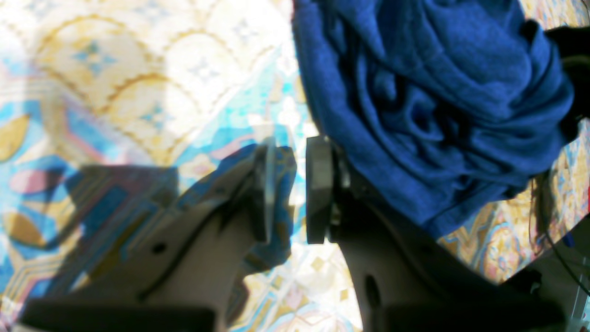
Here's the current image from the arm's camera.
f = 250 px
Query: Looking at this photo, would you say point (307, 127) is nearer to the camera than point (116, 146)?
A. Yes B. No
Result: B. No
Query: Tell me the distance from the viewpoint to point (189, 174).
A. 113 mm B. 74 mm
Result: A. 113 mm
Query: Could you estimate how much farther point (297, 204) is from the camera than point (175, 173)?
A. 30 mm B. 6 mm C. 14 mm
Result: A. 30 mm
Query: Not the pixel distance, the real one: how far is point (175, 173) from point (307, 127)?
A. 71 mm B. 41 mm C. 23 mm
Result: A. 71 mm
